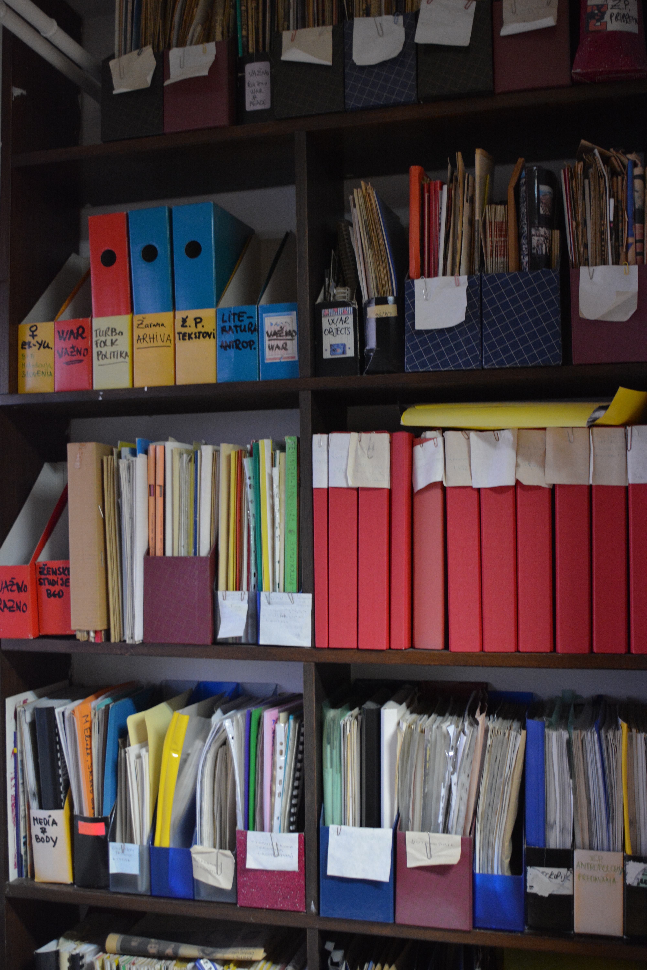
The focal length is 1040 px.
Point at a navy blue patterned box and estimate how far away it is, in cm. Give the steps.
Position in the image: (381, 74)
Edge pixels: (346, 106), (415, 24)
Apparent size = sqrt((415 - 346)^2 + (106 - 24)^2) = 107 px
Actual size: about 16.7 cm
Distance from the camera = focal length * actual size / apparent size = 1040 * 16.7 / 107 = 162.3 cm
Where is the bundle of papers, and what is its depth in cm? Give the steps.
Position in the image: (500, 789)
Edge pixels: (490, 874), (509, 701)
Apparent size = sqrt((509 - 490)^2 + (874 - 701)^2) = 174 px
Actual size: about 26.5 cm
Distance from the camera = focal length * actual size / apparent size = 1040 * 26.5 / 174 = 158.4 cm
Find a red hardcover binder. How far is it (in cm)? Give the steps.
Position in the image: (402, 539)
Edge pixels: (400, 648), (402, 431)
Apparent size = sqrt((402 - 400)^2 + (648 - 431)^2) = 217 px
Actual size: about 33.8 cm
Distance from the camera = focal length * actual size / apparent size = 1040 * 33.8 / 217 = 162.0 cm
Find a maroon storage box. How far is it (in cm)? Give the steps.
Position in the image: (178, 598)
Edge pixels: (175, 642), (182, 556)
Apparent size = sqrt((182 - 175)^2 + (642 - 556)^2) = 86 px
Actual size: about 14.2 cm
Distance from the camera = focal length * actual size / apparent size = 1040 * 14.2 / 86 = 171.7 cm
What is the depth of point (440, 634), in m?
1.608
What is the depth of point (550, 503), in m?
1.576
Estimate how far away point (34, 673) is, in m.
1.909
